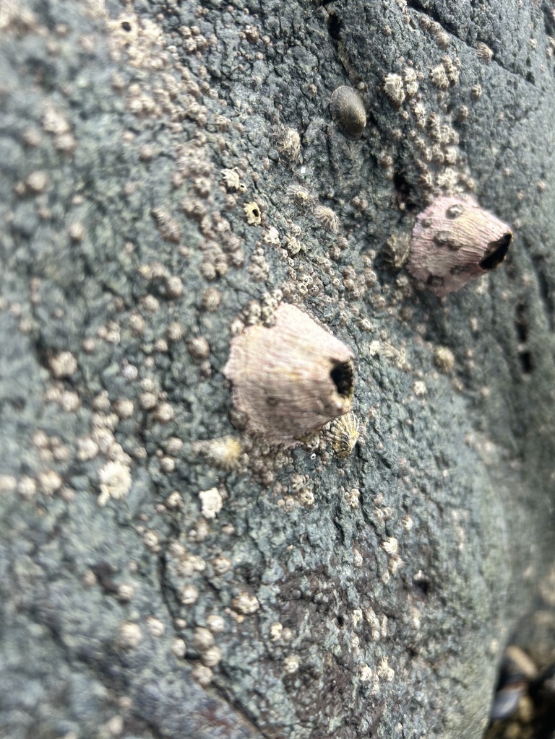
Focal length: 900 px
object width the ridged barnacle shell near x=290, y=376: 2.5 centimeters.
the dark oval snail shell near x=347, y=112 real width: 0.7 centimeters.
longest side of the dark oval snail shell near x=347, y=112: 1.2 centimeters.
